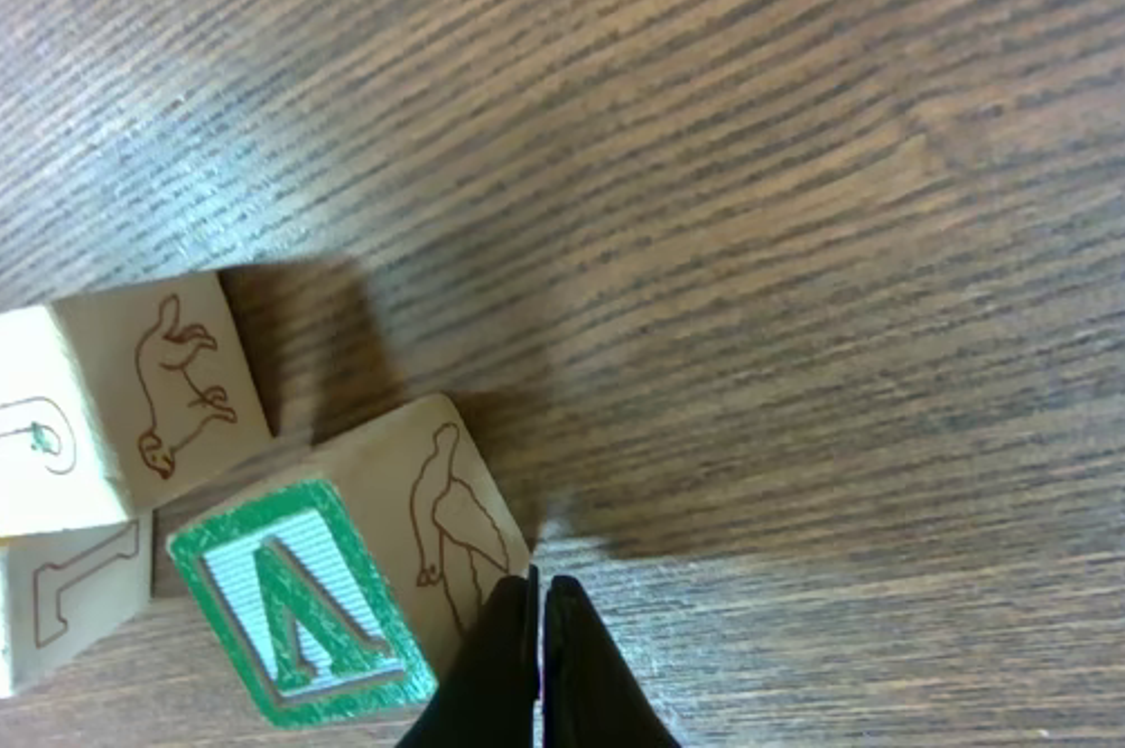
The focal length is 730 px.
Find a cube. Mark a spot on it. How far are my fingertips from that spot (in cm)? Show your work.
Where the fingertips would meet: at (538, 610), depth ≈ 9.5 cm
Cube: at (90, 386), depth ≈ 9.2 cm
Forward = object depth - fingertip depth = 9.2 - 9.5 = -0.3 cm
Right of the fingertips ≈ -5.7 cm
Down from the fingertips ≈ -2.9 cm
Total distance = sqrt(forward^2 + right^2 + down^2) = sqrt((-0.3)^2 + (-5.7)^2 + (-2.9)^2) = 6.4 cm
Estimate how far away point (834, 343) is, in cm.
8.7
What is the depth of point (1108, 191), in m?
0.074
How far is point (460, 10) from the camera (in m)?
0.093
